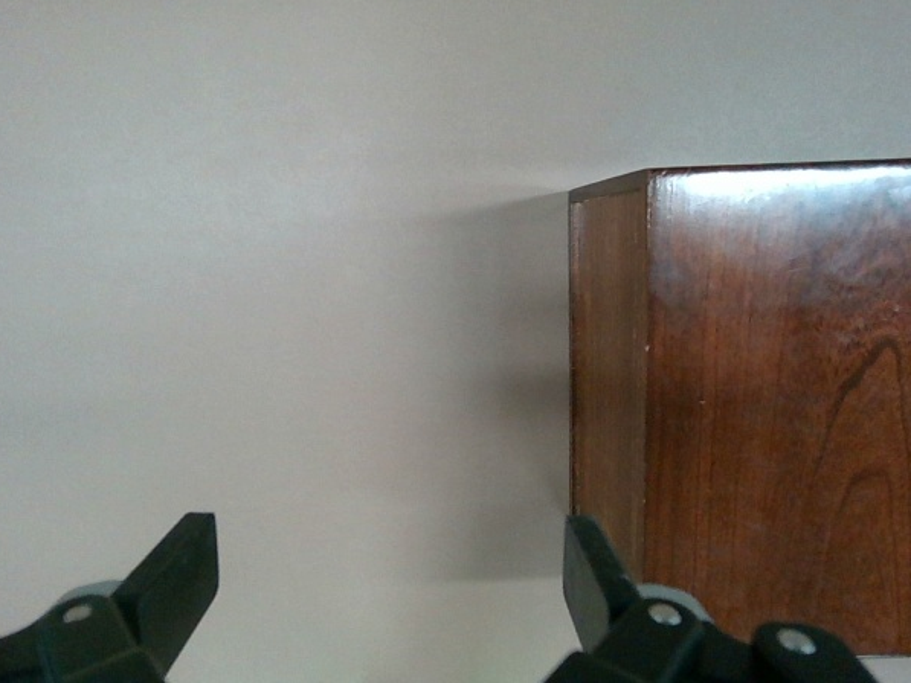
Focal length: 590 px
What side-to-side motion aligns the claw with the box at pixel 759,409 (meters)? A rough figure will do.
0.23 meters right

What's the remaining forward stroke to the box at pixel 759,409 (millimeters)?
225 millimeters

